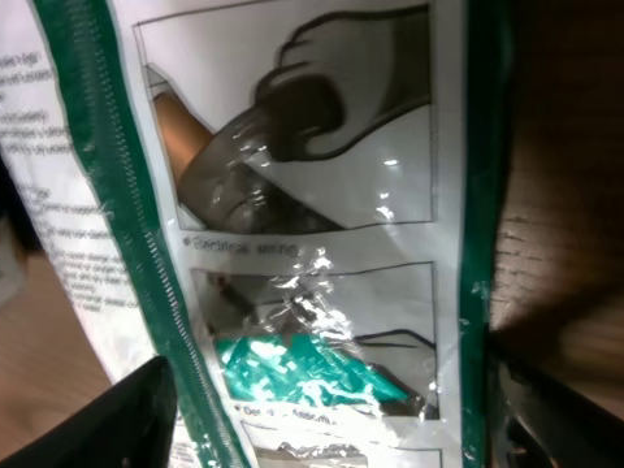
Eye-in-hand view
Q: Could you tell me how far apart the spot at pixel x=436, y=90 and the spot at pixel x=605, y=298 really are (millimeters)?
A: 50
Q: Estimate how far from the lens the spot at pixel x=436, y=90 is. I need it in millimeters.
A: 69
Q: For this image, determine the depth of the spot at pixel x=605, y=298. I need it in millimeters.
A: 77
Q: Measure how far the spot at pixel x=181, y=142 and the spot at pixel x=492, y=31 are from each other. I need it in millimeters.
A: 59
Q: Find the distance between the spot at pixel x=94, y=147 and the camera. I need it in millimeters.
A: 92
